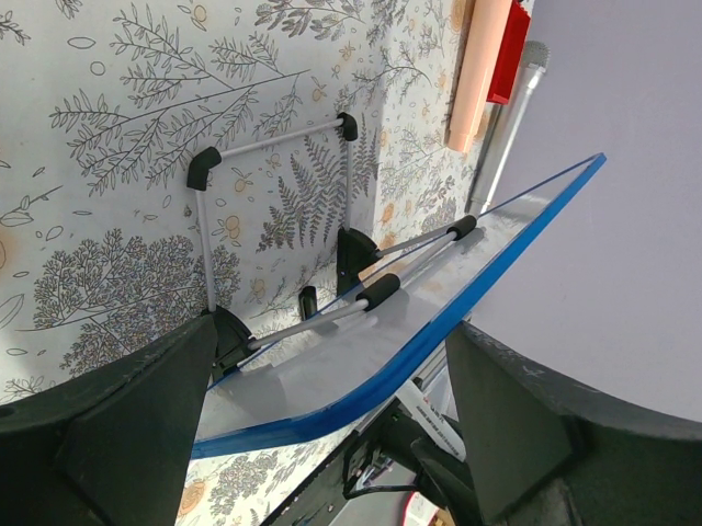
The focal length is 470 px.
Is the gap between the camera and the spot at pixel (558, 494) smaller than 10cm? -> Yes.
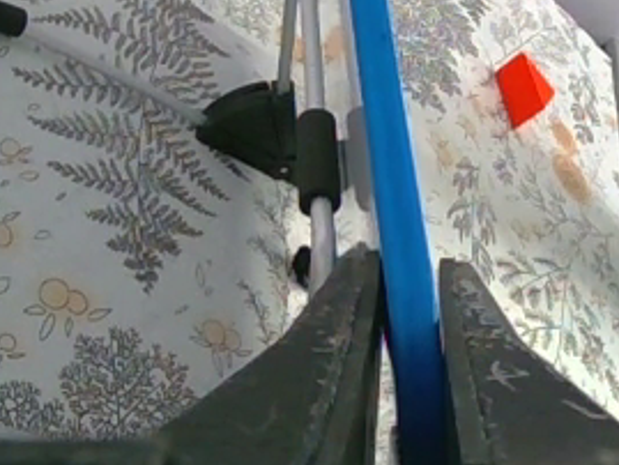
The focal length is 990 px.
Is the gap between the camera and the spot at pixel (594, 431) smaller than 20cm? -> Yes.
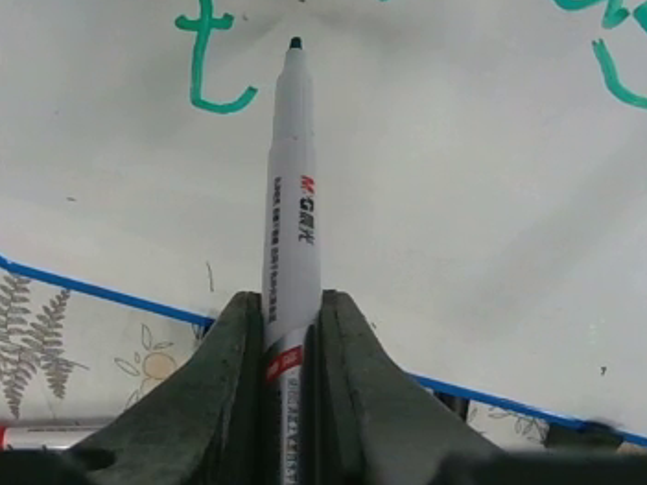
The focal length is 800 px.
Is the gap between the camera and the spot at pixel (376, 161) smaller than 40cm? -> Yes.
